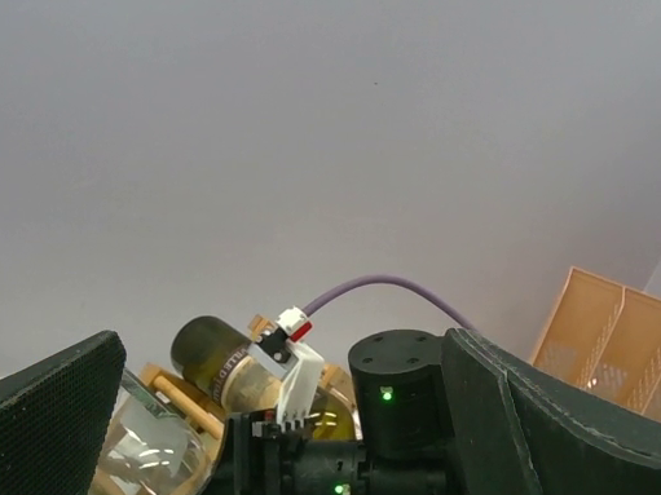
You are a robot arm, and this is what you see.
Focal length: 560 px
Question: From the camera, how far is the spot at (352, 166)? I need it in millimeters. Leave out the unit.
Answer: 797

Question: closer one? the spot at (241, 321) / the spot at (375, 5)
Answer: spot at (375, 5)

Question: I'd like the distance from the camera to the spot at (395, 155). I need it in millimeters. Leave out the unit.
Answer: 807

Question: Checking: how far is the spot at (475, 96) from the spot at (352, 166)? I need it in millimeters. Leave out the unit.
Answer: 196

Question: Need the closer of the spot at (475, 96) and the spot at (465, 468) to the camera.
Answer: spot at (465, 468)

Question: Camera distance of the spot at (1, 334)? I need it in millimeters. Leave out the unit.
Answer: 773

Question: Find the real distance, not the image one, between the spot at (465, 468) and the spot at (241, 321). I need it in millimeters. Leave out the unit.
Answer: 761

